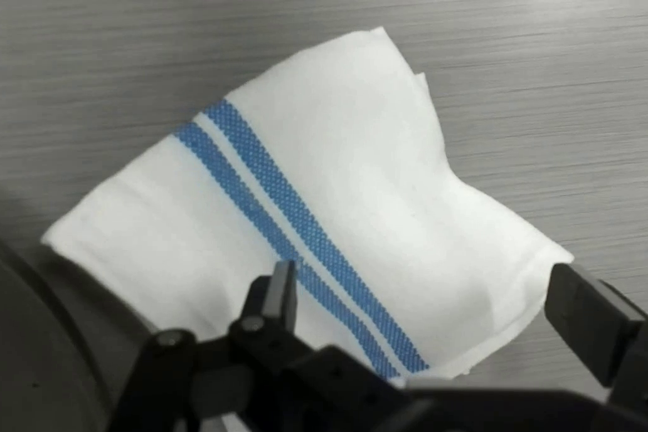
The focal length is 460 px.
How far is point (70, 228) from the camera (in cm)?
18.1
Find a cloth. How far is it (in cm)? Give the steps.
Location: (303, 176)
Opposite edges: (197, 115), (411, 375)
Apparent size = √((411 − 197)² + (375 − 115)²) = 337 px
Physical size ≈ 14.2 cm
Distance = focal length × physical size / apparent size = 460 × 14.2 / 337 = 19.4 cm
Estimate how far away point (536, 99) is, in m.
0.220
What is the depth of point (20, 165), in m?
0.203
